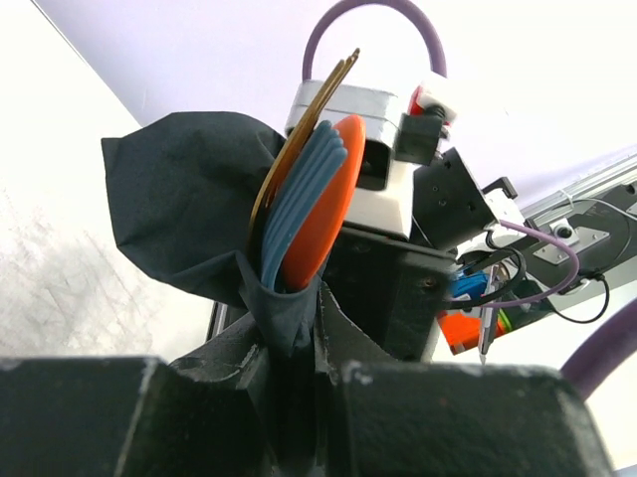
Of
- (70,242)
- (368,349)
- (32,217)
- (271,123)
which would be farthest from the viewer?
(271,123)

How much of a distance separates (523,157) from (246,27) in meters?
0.555

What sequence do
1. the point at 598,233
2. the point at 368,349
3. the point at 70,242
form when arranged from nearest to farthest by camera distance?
1. the point at 368,349
2. the point at 70,242
3. the point at 598,233

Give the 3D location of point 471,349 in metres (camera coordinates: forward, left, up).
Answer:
(2.651, -1.054, -0.725)

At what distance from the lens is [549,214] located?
0.783m

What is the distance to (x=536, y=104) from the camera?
0.691m

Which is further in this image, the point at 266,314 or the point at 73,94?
the point at 73,94

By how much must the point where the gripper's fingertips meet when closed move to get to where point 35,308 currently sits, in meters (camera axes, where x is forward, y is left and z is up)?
(0.170, 0.227, -0.037)

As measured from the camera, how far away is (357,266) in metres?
0.175

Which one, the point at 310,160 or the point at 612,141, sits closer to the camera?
the point at 310,160

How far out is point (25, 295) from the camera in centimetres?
31.7

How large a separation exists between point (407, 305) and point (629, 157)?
825mm

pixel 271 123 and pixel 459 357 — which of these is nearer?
pixel 271 123

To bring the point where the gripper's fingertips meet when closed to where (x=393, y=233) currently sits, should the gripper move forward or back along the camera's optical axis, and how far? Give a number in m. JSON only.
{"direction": "forward", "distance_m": 0.030}

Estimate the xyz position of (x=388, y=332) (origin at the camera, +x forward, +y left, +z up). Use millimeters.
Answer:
(169, -31, -39)

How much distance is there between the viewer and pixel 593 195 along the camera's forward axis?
776mm

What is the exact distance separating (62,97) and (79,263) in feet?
0.781

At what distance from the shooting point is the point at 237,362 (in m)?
0.075

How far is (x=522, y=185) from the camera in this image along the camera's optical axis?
2.565ft

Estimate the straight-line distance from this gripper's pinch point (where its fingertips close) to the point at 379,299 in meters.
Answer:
0.039

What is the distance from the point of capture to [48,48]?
0.504 m

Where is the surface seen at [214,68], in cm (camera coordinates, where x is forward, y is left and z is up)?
(64.3, 16.8, 28.9)

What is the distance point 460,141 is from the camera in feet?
2.363

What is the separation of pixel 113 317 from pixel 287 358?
358mm

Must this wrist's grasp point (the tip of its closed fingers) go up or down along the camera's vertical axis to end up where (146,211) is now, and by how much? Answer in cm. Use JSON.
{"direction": "up", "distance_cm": 2.6}

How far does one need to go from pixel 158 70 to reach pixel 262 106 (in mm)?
177

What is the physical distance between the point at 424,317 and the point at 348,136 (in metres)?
0.101
